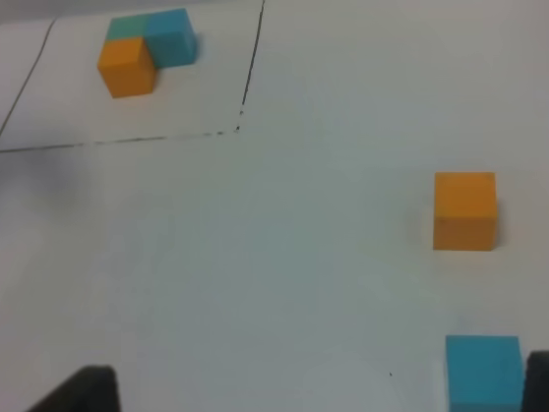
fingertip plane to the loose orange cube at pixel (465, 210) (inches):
9.9
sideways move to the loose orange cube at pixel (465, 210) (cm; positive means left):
-11.1
